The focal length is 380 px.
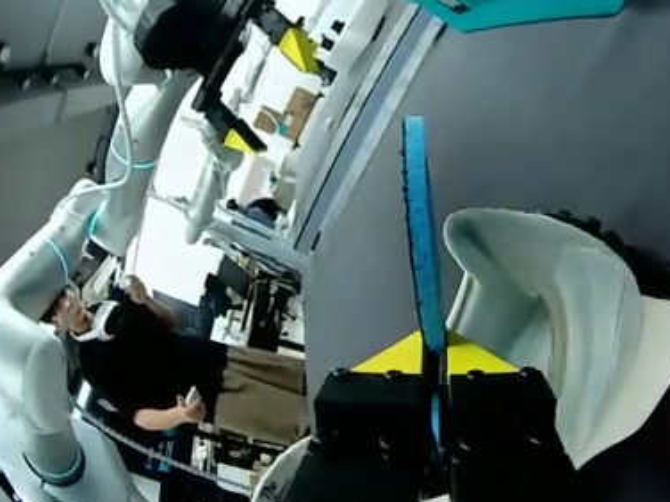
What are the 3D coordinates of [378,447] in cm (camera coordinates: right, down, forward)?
(0.7, 4.3, 7.3)

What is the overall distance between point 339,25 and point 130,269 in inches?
178.14

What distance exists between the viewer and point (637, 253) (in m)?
0.154

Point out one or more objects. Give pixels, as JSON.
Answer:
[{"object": "thin insole", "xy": [419, 228]}, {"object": "shoe", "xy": [571, 312]}]

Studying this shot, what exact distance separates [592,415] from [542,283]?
0.064 metres

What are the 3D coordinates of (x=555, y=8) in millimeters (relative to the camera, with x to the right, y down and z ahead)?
(198, -232, 255)

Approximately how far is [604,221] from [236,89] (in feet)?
7.886

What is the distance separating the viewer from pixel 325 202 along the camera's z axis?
1.206 metres

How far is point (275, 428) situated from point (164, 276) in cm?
474.2

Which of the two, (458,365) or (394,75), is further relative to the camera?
(394,75)

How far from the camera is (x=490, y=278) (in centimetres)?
13.1

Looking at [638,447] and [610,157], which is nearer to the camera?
[638,447]

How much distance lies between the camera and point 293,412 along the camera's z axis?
1358mm

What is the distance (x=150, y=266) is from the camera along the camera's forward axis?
5334mm

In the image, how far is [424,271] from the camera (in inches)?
3.82

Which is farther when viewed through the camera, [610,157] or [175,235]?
[175,235]

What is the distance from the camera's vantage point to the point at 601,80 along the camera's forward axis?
0.671 ft

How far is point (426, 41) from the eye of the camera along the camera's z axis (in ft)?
2.194
